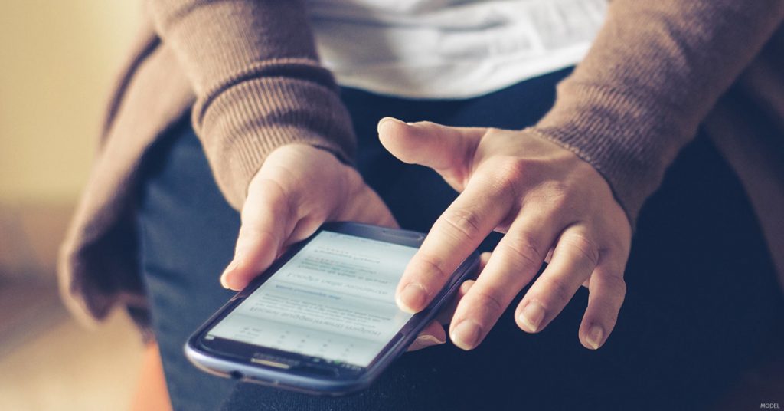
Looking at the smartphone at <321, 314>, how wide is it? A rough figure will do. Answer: 63 mm
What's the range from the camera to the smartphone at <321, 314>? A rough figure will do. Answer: 429 mm
